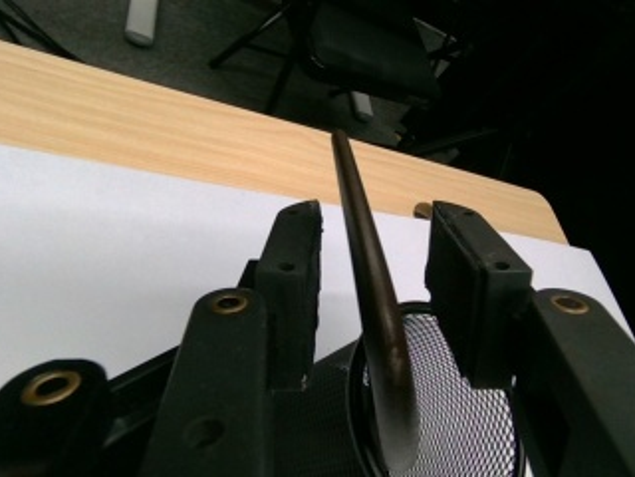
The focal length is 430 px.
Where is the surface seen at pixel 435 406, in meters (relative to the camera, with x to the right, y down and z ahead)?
(0.060, 0.084, 0.213)

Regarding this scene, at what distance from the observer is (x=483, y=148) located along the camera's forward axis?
1.416 meters

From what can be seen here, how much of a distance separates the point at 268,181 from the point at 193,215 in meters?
0.086

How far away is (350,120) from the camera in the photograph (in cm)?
149.3

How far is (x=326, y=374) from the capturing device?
0.182 meters

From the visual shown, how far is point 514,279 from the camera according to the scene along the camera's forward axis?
0.248 ft

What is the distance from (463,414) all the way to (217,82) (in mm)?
1281

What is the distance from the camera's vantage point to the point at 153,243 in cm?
25.1

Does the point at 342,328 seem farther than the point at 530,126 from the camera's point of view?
No

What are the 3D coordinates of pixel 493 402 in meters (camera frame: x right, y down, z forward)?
(0.080, 0.075, 0.191)

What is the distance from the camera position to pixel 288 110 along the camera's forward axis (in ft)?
4.471

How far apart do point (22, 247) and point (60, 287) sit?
2.7 cm

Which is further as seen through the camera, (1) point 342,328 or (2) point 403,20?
(2) point 403,20

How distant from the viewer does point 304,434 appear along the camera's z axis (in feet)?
0.587

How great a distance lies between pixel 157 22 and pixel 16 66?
3.877ft

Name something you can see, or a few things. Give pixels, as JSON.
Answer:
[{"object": "comb", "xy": [374, 318]}]

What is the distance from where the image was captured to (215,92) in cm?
127.9

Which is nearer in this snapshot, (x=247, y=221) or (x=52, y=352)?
(x=52, y=352)
